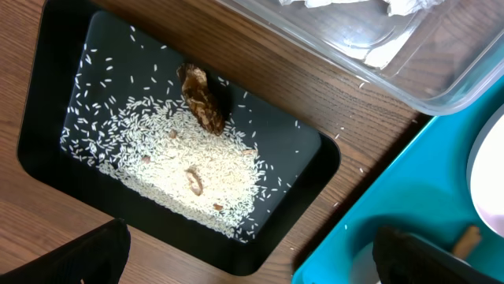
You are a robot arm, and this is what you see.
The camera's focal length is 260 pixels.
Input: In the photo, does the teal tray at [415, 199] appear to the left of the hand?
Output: no
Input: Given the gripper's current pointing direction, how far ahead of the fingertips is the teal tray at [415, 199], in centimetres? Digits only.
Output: 14.4
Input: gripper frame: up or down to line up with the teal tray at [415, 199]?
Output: down
